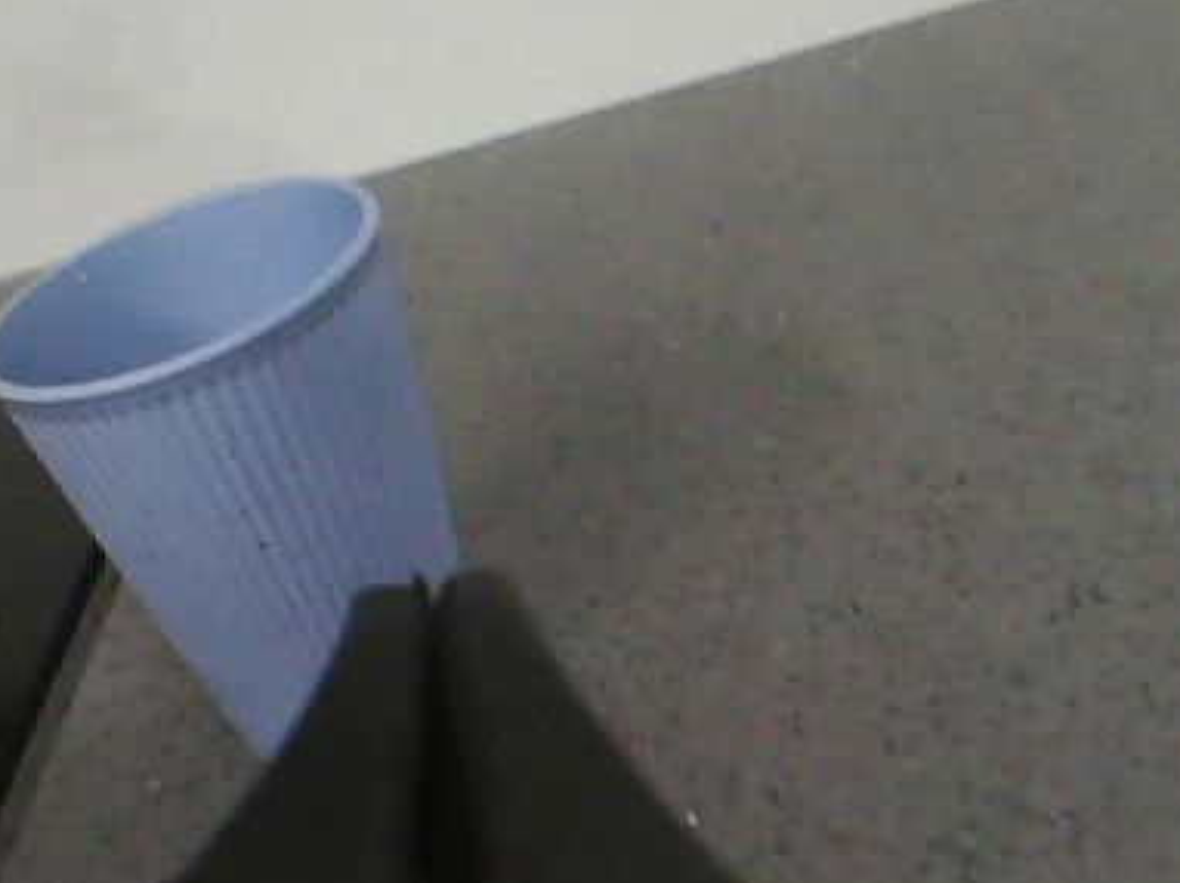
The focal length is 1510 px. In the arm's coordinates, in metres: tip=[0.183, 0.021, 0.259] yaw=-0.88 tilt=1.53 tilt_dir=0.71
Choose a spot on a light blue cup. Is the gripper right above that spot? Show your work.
Light blue cup: at (208, 375)
Where the gripper would land: below the picture
Error right in the picture ≈ -0.052 m
Error up in the picture ≈ 0.135 m
Picture right, in the arm's axes = (cos(yaw), sin(yaw)) = (cos(-0.88), sin(-0.88)) = (0.637, -0.771)
Picture up, in the arm's axes = (-sin(yaw), cos(yaw)) = (0.771, 0.637)
Move = error right * picture right + error up * picture up = -0.052 * (0.637, -0.771) + 0.135 * (0.771, 0.637) = (0.071, 0.126) m
New position = tip + move = (0.183, 0.021) + (0.071, 0.126) = (0.254, 0.147) m
Distance to move = sqrt(0.071^2 + 0.126^2) = 0.145 m
Lined up (within 0.02 m)? 0.145 >= 0.02, so no
